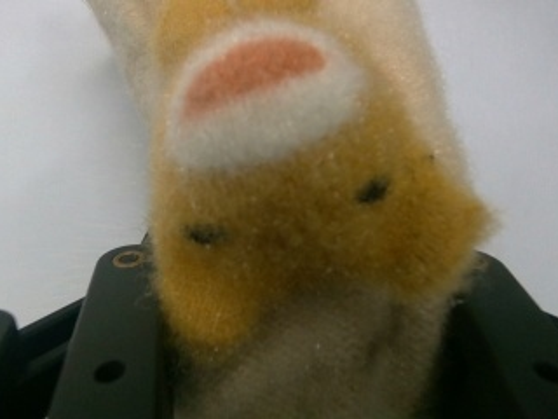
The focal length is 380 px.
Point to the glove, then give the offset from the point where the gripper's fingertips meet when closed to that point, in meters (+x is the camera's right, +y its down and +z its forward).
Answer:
(278, 175), offset (-0.003, -0.007, -0.055)

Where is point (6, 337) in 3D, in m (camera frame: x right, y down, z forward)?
(-0.046, 0.022, 0.060)

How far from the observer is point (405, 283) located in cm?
6.6

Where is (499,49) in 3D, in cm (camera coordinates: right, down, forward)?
(8.9, -6.5, 15.9)

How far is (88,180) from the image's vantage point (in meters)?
0.125

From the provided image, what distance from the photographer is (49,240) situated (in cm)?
11.9

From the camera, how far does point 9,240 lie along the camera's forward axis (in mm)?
118

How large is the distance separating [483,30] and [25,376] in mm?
191

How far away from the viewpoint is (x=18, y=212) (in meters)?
0.120

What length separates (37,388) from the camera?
6.6 cm

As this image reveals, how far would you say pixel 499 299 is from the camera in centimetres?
7.2

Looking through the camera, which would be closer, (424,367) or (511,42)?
(424,367)

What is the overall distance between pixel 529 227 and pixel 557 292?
23 mm

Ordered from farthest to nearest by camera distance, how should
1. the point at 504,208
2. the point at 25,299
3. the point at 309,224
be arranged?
the point at 504,208 → the point at 25,299 → the point at 309,224

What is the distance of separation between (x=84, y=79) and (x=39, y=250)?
0.064 m

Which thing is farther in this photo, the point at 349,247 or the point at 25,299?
the point at 25,299

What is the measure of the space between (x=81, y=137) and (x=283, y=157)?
103mm

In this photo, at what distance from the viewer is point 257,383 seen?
68 mm
